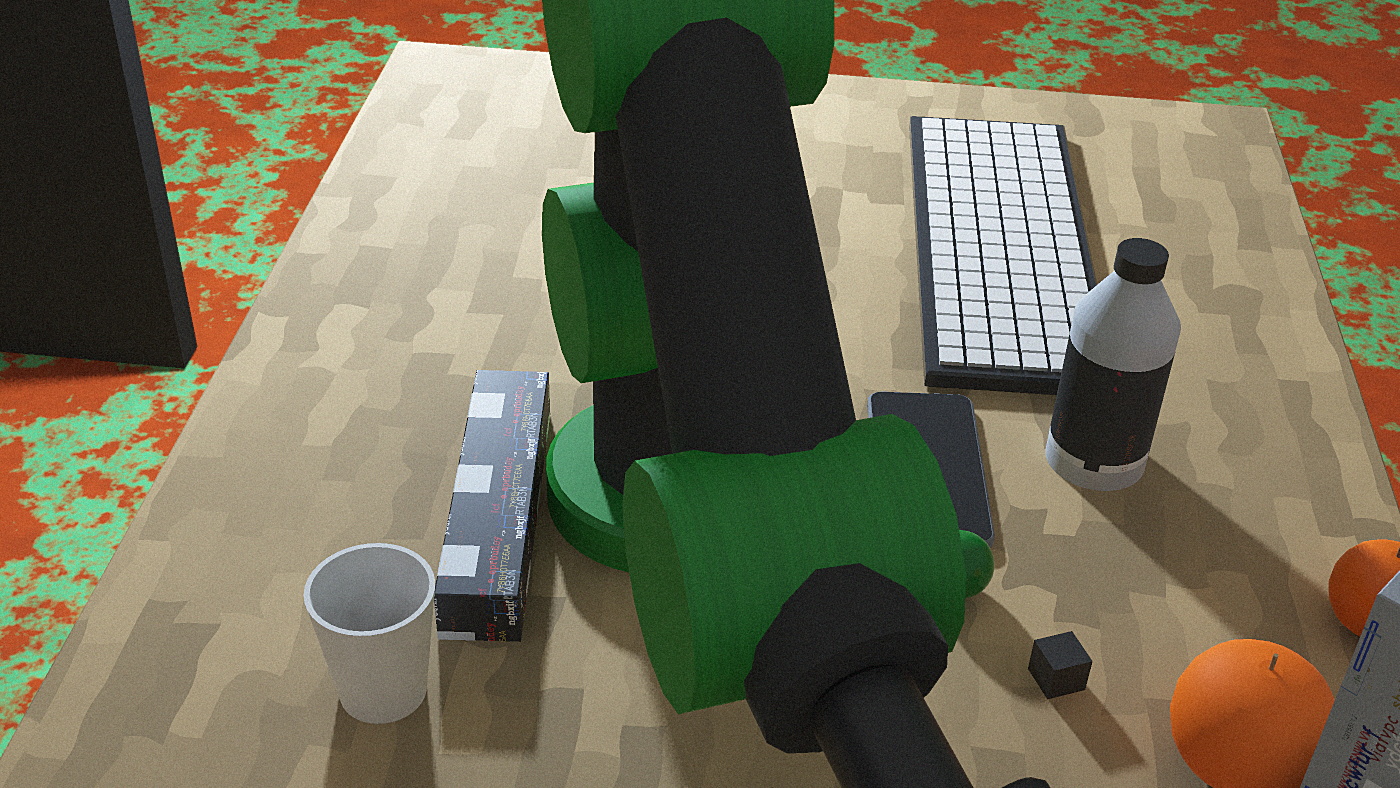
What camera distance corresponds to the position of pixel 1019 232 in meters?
1.26

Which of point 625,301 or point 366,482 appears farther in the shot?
point 366,482

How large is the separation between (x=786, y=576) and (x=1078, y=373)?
418 mm

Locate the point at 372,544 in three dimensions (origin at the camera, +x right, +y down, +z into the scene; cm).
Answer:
(-17.5, 8.0, 88.4)

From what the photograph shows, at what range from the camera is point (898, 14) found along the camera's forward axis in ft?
9.78

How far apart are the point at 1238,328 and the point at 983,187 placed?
9.06 inches

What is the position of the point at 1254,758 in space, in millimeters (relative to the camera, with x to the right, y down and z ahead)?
(275, 181, 822)

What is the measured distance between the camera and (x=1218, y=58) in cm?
288.2

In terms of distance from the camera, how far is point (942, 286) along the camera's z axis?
3.935ft

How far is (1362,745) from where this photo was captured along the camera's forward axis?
2.458 feet

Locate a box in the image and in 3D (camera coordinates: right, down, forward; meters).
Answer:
(494, 509), at (-0.120, 0.068, 0.970)

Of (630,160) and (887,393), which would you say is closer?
(630,160)

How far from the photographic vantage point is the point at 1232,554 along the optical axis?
39.86 inches

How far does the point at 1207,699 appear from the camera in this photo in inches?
32.95

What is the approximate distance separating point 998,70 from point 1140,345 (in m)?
1.93

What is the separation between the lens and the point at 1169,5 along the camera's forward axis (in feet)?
9.99

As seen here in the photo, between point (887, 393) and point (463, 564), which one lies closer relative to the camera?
point (463, 564)

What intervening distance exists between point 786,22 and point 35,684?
126.5cm

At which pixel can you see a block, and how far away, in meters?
(1059,665), 0.905 meters
